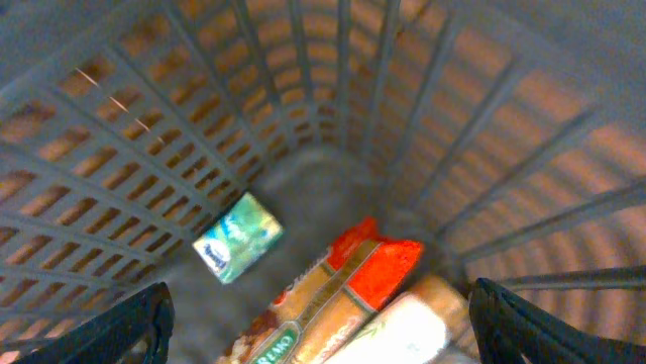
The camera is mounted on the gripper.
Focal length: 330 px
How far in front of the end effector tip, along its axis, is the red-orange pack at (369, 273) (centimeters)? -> About 13.3 cm
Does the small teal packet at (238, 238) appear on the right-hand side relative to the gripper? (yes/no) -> No
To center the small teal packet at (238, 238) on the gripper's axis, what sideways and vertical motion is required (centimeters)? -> Left by 8.5 cm and down by 12.1 cm
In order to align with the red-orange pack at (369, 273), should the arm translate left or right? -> Right
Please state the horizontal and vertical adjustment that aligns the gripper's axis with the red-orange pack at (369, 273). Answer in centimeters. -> Right by 3.7 cm and down by 10.8 cm
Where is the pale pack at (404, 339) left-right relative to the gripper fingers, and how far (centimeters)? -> Right by 6.3 cm
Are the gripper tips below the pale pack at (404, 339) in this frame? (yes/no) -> No
